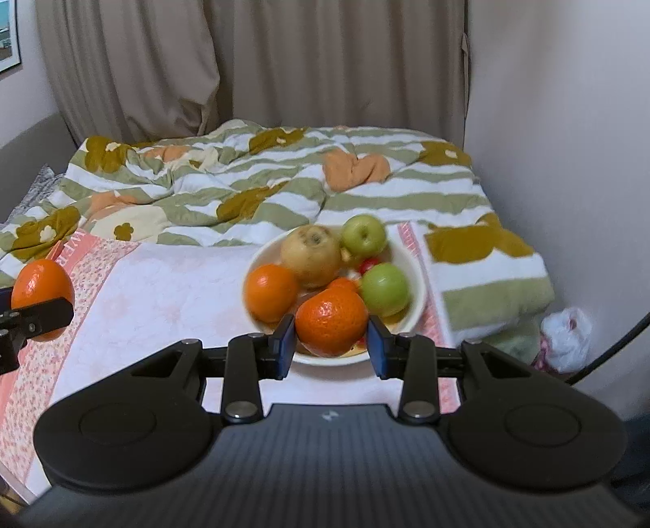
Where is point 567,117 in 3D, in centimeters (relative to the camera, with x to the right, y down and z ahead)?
(60.8, -33.8, 53.5)

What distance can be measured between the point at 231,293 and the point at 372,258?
174 millimetres

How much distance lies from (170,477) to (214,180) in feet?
3.17

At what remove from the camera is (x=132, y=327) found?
31.5cm

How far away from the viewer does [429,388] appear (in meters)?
0.07

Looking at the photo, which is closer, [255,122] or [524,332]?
[524,332]

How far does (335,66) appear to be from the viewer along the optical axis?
1.17 metres

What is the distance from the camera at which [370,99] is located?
1.29 meters

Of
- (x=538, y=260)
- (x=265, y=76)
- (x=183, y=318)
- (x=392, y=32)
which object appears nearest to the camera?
(x=183, y=318)

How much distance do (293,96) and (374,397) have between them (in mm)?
1370

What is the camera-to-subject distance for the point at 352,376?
27.2 cm

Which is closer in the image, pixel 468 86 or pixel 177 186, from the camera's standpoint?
pixel 177 186

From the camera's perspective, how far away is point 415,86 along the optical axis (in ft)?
4.06

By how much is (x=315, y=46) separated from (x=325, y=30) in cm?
8.8

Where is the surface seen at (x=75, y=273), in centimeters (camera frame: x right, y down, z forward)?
(-44.1, 4.1, 39.1)

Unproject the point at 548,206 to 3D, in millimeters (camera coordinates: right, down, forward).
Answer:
(621, -123, 685)

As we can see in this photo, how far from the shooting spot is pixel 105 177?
3.009 ft

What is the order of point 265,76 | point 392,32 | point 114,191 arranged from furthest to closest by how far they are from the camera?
point 265,76
point 392,32
point 114,191

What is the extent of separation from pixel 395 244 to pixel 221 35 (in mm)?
1289

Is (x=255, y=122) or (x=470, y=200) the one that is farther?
(x=255, y=122)

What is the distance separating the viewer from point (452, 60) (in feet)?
3.47

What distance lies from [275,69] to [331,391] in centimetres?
136.9

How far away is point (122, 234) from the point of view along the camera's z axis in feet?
2.40
